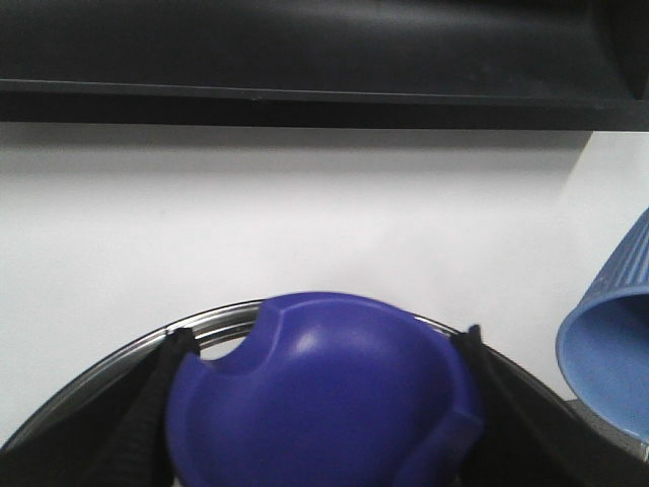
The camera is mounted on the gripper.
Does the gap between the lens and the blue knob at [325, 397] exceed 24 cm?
No.
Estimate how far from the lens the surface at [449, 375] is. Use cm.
10.5
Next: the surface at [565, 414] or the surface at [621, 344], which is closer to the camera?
surface at [565, 414]
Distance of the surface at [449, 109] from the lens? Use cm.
33.9
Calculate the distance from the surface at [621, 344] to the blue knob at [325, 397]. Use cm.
18.0
